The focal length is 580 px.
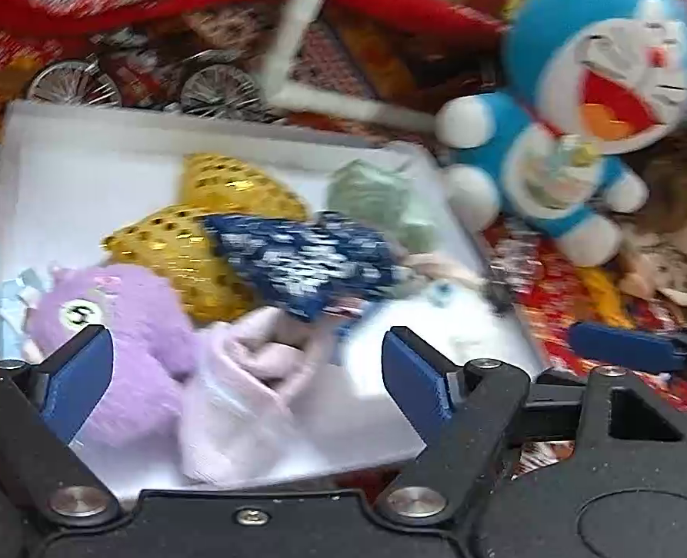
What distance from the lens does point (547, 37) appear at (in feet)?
1.216

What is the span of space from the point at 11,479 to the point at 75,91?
12.99 inches

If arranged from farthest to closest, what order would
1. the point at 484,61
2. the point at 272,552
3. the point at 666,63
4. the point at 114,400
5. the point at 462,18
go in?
the point at 484,61 > the point at 462,18 > the point at 666,63 > the point at 114,400 > the point at 272,552

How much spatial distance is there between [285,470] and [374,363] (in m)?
0.061

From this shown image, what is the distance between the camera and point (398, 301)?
0.282 meters

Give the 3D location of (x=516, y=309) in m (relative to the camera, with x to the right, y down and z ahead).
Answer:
(0.114, 0.022, 0.366)

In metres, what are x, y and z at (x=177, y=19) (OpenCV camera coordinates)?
(-0.118, -0.188, 0.375)

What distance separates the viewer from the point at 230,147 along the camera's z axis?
0.367 meters

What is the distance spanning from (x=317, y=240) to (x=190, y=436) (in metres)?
0.116

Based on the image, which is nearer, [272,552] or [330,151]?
[272,552]

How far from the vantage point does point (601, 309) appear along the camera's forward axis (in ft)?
1.587

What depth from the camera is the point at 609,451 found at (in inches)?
2.88

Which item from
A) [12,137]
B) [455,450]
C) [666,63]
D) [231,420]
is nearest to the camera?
[455,450]

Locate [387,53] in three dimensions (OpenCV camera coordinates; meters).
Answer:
(0.043, -0.198, 0.484)

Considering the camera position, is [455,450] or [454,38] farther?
[454,38]

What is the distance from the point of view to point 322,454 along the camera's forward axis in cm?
25.2

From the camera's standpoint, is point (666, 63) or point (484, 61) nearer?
point (666, 63)

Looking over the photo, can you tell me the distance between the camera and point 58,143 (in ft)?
1.008

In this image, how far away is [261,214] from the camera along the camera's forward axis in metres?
0.314

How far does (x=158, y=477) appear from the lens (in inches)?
8.63

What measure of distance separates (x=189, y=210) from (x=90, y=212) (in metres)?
0.060

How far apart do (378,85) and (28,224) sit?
35.0 cm

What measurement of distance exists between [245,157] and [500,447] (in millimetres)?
330
